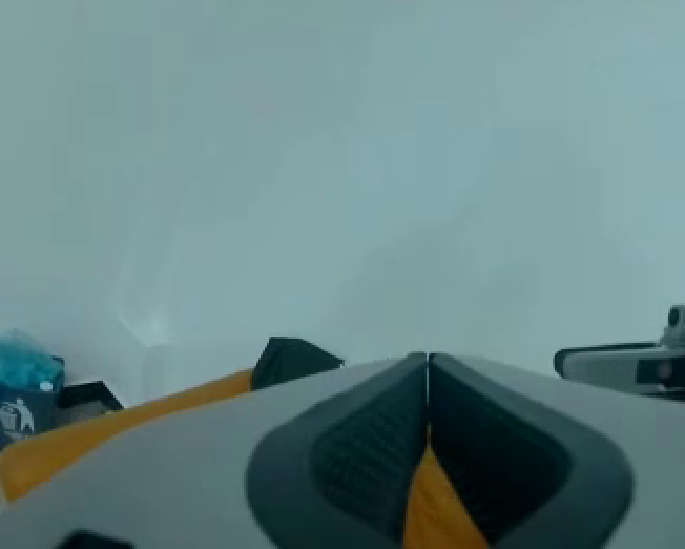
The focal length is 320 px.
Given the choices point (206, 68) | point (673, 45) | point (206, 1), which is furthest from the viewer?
point (206, 68)

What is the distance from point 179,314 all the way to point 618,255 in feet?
4.281

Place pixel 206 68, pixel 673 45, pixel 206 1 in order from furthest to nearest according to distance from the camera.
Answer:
pixel 206 68 > pixel 206 1 > pixel 673 45

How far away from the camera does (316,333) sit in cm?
89.3

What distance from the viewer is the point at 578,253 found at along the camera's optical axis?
0.626 m

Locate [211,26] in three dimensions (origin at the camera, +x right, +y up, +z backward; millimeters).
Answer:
(-541, 867, -946)

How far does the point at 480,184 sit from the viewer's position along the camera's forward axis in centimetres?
71.1

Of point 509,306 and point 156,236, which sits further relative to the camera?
point 156,236

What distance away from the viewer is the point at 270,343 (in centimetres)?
87.9

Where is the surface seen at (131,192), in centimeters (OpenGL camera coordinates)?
(-72.9, 24.0, -101.2)

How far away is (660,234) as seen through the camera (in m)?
0.531

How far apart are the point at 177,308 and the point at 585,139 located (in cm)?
133.8

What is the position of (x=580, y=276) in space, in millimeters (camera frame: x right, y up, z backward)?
(556, -32, -627)

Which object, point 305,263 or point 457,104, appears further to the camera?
point 305,263

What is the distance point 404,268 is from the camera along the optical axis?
2.621 feet

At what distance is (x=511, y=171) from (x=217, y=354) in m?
1.000

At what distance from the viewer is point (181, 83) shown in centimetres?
99.8

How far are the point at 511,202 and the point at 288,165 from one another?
642 mm

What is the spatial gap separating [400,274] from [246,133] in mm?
674

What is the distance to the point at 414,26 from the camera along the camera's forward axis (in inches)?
29.44

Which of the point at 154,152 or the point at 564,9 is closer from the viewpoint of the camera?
the point at 564,9

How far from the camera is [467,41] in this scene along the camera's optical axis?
689 millimetres

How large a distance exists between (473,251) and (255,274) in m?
0.626
